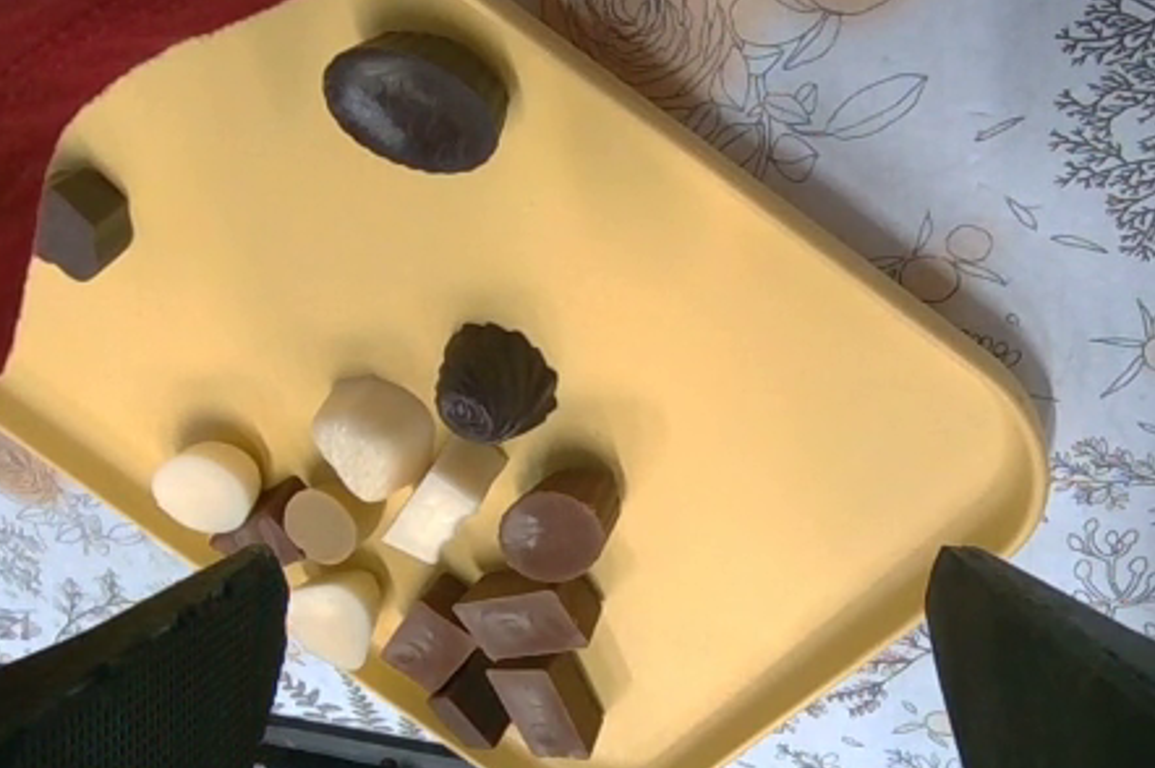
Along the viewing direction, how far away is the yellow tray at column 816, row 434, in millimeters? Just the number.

252

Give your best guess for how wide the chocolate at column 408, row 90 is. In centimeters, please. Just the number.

3.6

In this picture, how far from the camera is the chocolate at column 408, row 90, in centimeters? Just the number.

21.7

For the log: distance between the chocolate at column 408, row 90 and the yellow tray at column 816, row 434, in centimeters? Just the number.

11.3

